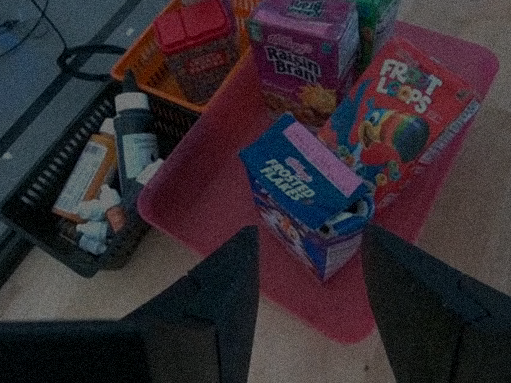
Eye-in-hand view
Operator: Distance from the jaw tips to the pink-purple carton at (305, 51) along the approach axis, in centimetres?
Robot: 19.0
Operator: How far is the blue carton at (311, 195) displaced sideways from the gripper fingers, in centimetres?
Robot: right: 1.1
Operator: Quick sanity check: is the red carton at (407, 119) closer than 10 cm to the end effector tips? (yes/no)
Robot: no
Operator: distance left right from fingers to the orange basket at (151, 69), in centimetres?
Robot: left: 13.4
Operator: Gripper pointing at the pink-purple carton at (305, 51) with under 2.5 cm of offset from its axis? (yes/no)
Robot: no
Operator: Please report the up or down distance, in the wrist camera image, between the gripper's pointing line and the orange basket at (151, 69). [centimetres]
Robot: up: 1.7
